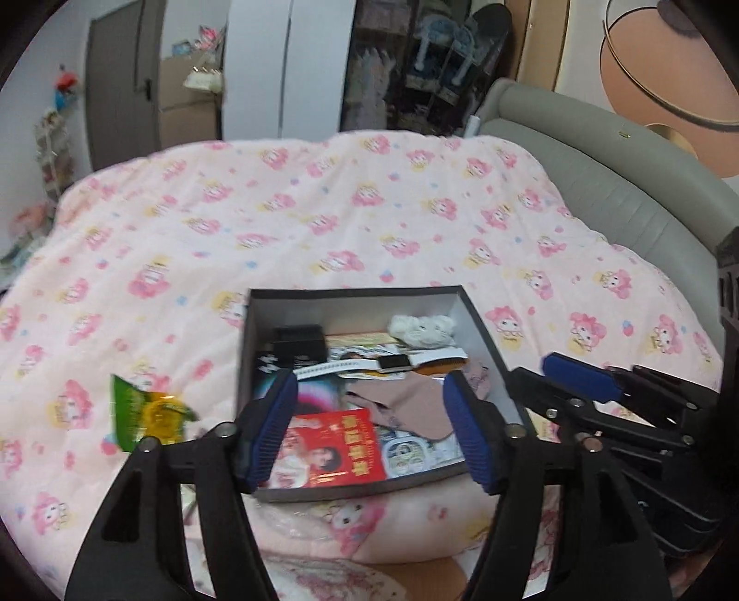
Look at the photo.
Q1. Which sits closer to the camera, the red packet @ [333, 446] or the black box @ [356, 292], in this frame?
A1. red packet

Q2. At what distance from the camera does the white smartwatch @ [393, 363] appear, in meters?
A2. 0.34

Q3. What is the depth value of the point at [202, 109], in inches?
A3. 52

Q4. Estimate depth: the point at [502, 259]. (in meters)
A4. 0.59

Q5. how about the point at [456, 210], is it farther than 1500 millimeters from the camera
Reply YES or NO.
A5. NO.

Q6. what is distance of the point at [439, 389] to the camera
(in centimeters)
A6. 32

